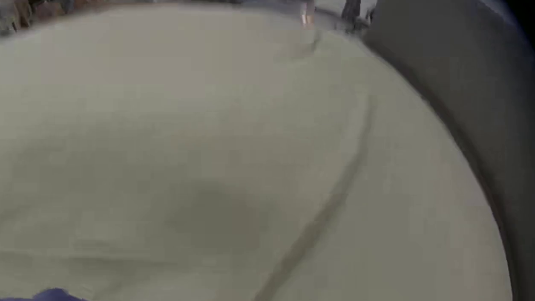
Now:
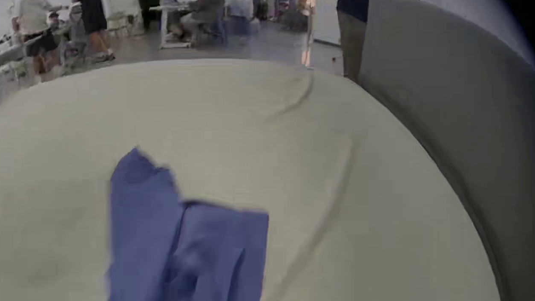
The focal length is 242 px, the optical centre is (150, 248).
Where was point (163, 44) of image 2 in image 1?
[155, 0]
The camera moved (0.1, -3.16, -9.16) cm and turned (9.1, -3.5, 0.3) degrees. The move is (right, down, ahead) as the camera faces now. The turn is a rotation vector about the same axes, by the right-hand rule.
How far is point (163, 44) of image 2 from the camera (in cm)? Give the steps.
In image 1: (155, 0)
Lens distortion: too large to triangulate
Depth by eye ≈ 303.5 cm
